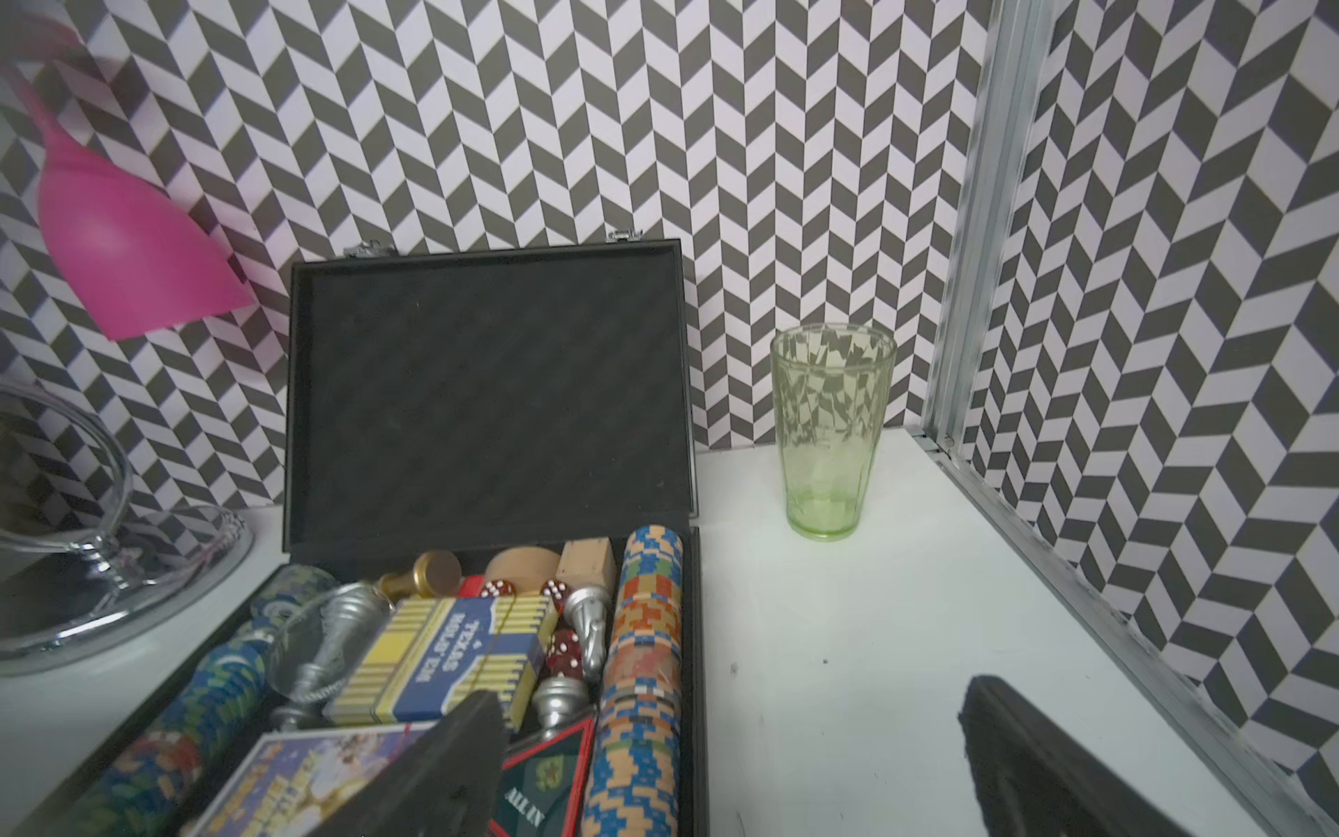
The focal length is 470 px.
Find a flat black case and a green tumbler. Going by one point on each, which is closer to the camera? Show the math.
Flat black case: pixel (485, 391), depth ~ 35.1 cm
Green tumbler: pixel (830, 434), depth ~ 31.4 cm
Compare the depths: 31.4 < 35.1
Closer to the camera: green tumbler
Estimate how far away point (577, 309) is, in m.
0.364
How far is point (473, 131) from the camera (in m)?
0.372
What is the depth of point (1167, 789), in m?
0.212
